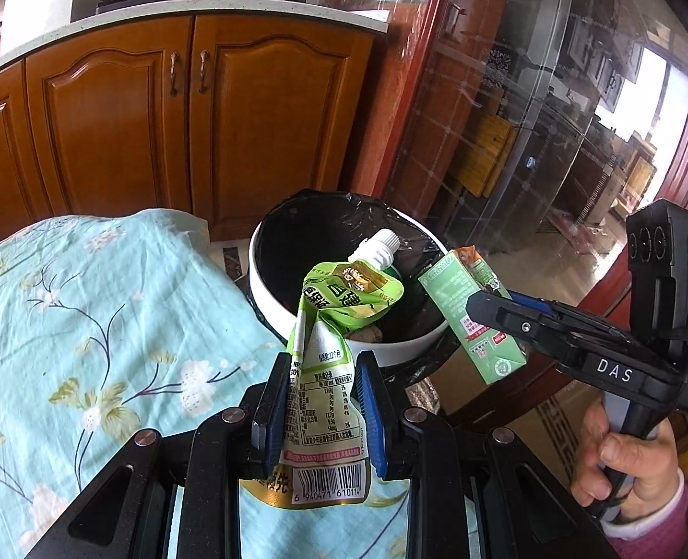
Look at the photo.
- Taking the spot at pixel column 342, row 513 as the reference, how far behind it is the spot at pixel column 222, row 166 in depth? In centimeters, please. Just the number.
= 59.2
- Is the spot at pixel column 432, row 446 further away from the camera than the spot at pixel column 98, row 205? Reply YES or NO.
= NO
- Please report the distance between the lens and the spot at pixel column 269, row 343. In centimeters, please. Just the number.
= 21.9
- Report the depth value at the spot at pixel column 493, row 201. In centimeters, please. Just the number.
= 111.8
- Please report the distance between the lens and the spot at pixel column 165, row 203. In centimeters, please. Just the number.
= 72.6
